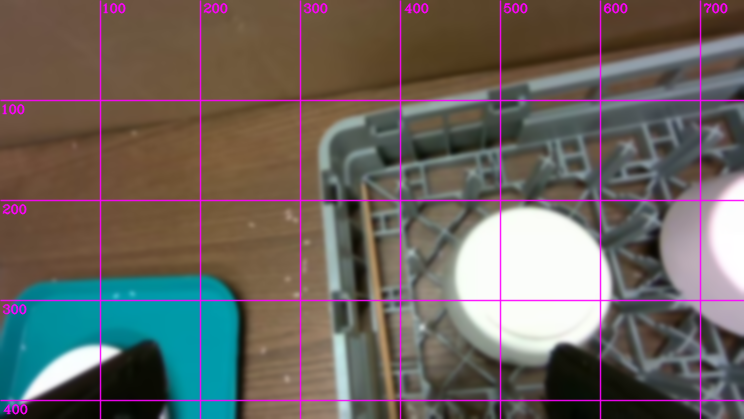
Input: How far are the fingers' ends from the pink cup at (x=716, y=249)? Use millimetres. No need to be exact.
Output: The pink cup at (x=716, y=249) is 271 millimetres away.
